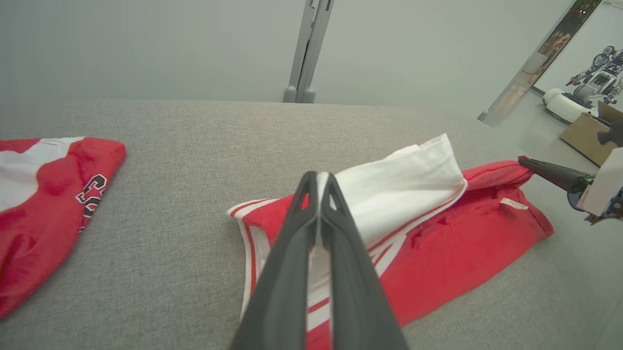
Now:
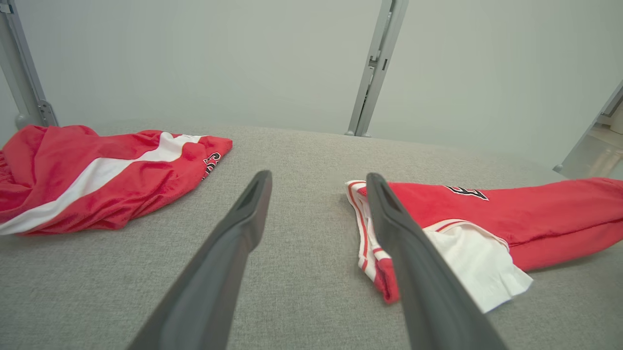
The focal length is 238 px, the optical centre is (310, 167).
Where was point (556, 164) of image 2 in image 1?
[483, 111]
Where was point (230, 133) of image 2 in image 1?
[124, 123]
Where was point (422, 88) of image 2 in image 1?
[369, 34]
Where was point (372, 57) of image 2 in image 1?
out of view
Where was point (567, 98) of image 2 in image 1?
[500, 48]
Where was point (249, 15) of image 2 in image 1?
out of view
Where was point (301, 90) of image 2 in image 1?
[225, 36]
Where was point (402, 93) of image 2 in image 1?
[348, 40]
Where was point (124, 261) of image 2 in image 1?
out of view
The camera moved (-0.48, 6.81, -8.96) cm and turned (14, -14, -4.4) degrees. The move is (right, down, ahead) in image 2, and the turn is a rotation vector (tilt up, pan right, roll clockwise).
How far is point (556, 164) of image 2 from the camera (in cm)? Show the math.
In image 1: (483, 111)
Lens distortion: too large to triangulate
Estimated depth ≈ 102.9 cm
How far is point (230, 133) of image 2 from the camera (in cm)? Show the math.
In image 1: (124, 123)
Lens distortion: small
With the camera's turn undone = (124, 123) rotated by (-14, 14, 4.4) degrees = (208, 174)
Parallax in y = 174 − 133 = 41 px
Pixels from centre = 174 − 167 = 7 px
Depth = (focal length × move down − pixels from centre × move ahead) ÷ parallax = (238 × 6.81 − 7 × (-8.96)) ÷ 41 = (1620.78 − (-62.72)) ÷ 41 = 1683.5 ÷ 41 = 41.1 cm
